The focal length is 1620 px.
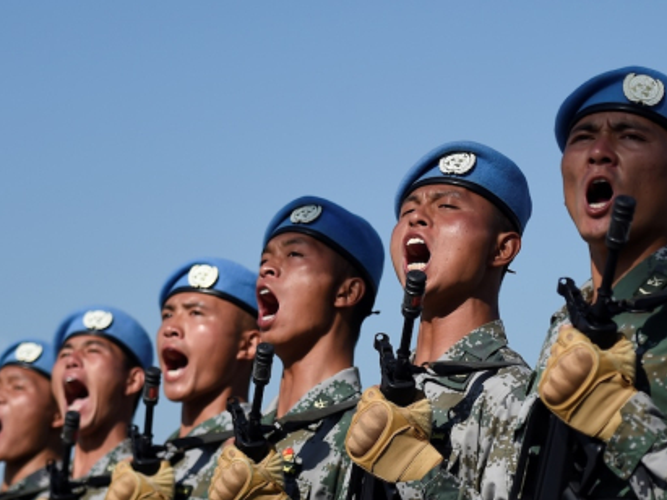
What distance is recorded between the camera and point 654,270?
6258mm

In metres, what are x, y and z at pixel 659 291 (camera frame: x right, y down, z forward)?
(1.25, 0.16, 6.13)

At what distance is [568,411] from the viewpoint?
218 inches

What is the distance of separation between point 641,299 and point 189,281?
5038mm

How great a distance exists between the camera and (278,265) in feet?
30.1

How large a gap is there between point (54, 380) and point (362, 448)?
5428 mm

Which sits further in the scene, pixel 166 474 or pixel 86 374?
pixel 86 374

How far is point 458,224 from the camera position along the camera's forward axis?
7.92 m

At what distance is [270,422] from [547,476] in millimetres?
3397

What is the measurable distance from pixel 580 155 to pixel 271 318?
289 cm

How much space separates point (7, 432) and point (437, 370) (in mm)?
6123

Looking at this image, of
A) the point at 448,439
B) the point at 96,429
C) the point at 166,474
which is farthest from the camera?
the point at 96,429

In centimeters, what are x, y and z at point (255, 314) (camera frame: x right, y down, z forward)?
(-50, 42, 1053)

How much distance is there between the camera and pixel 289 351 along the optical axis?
29.8ft

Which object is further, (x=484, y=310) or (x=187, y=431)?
(x=187, y=431)

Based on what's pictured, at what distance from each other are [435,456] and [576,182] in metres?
1.35

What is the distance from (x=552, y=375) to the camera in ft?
18.2

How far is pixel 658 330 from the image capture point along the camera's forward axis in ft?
19.5

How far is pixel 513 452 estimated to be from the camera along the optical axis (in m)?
6.65

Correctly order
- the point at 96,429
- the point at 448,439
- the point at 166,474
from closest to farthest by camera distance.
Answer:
1. the point at 448,439
2. the point at 166,474
3. the point at 96,429

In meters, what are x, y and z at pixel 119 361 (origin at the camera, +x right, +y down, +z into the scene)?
(-1.55, 0.81, 11.89)

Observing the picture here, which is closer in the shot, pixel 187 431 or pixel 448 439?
pixel 448 439

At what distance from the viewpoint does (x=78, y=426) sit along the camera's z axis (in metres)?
11.2
